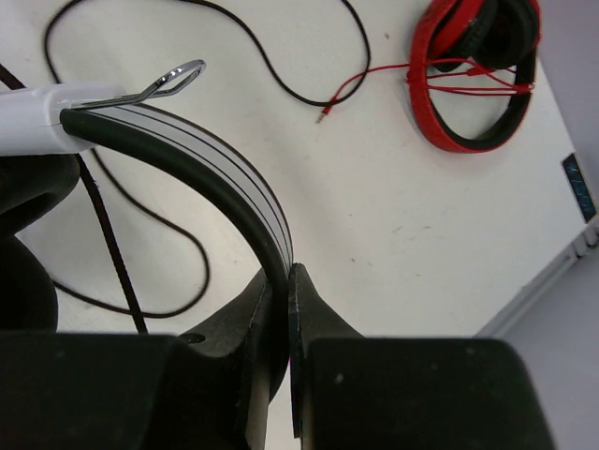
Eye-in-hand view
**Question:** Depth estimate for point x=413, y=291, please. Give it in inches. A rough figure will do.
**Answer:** It's about 18 inches away.

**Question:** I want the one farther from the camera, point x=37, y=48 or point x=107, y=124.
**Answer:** Point x=37, y=48 lies farther out.

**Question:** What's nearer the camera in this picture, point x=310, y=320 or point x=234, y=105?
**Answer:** Should be point x=310, y=320.

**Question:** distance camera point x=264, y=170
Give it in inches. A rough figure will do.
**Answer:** About 15 inches.

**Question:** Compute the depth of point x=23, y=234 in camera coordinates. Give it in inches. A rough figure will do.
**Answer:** Around 12 inches.

